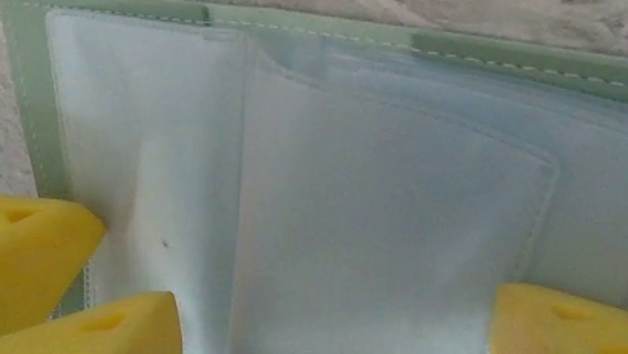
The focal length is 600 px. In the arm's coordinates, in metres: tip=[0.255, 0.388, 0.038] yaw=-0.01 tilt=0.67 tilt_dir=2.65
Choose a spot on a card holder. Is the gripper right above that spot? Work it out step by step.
Card holder: pixel (451, 181)
Spot straight below the gripper: (392, 273)
Offset right in the image: about 0.012 m
Offset up in the image: about 0.019 m
Image right, in the arm's axes = (cos(yaw), sin(yaw)) = (cos(-0.01), sin(-0.01)) = (1.000, -0.010)
Image up, in the arm's axes = (-sin(yaw), cos(yaw)) = (0.010, 1.000)
Move = offset right * image right + offset up * image up = 0.012 * (1.000, -0.010) + 0.019 * (0.010, 1.000) = (0.012, 0.019) m
New position = tip + move = (0.255, 0.388) + (0.012, 0.019) = (0.267, 0.407) m
Length of the move = sqrt(0.012^2 + 0.019^2) = 0.022 m
Lined up (within 0.02 m)? 0.022 >= 0.02, so no
